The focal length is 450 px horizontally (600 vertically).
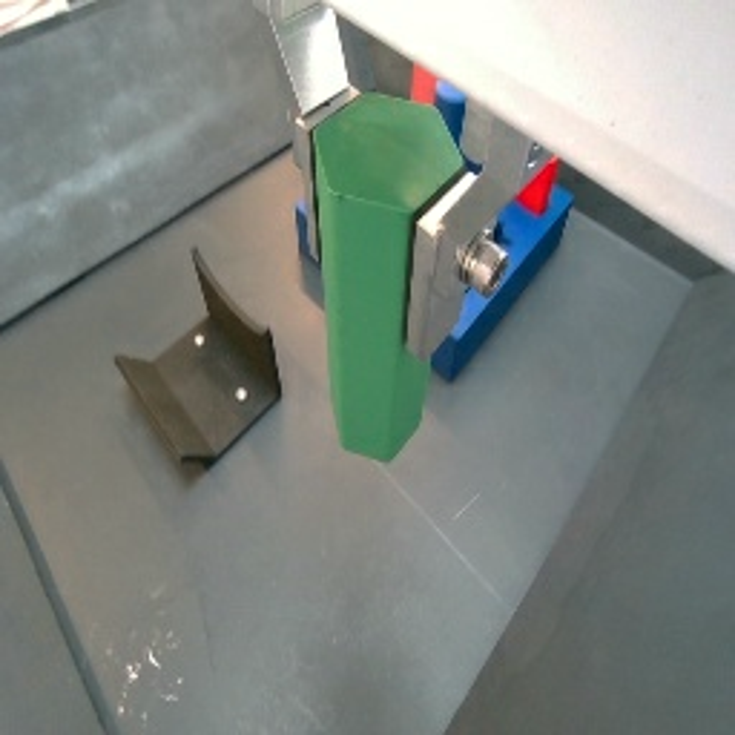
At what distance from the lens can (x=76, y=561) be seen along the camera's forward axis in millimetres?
366

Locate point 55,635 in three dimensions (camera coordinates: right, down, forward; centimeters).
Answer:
(-22.2, 14.8, 32.5)

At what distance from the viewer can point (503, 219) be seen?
0.493 meters

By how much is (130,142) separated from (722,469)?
650 mm

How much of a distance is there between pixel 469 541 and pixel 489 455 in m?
0.068

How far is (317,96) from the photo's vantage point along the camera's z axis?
0.128 m

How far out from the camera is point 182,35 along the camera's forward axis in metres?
0.591

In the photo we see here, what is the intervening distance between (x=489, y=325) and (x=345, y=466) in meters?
0.187

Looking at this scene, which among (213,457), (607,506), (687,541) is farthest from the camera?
(213,457)

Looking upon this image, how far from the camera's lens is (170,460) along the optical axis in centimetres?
41.0

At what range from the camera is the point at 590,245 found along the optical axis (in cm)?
54.8

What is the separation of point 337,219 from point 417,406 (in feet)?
0.264

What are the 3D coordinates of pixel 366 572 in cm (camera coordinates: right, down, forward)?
(0.5, 12.4, 35.8)

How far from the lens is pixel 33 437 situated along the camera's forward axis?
1.392ft

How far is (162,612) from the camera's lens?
345mm

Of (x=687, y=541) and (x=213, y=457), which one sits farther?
(x=213, y=457)

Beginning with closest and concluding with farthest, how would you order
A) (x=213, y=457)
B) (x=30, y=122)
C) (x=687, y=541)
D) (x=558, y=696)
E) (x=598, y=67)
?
1. (x=598, y=67)
2. (x=558, y=696)
3. (x=687, y=541)
4. (x=213, y=457)
5. (x=30, y=122)

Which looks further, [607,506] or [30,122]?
[30,122]

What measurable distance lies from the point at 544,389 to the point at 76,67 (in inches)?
23.66

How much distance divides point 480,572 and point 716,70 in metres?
0.342

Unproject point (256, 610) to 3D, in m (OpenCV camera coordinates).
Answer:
(-0.079, 0.141, 0.346)

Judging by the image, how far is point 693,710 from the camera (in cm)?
21.9

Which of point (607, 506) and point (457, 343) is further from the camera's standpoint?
point (457, 343)
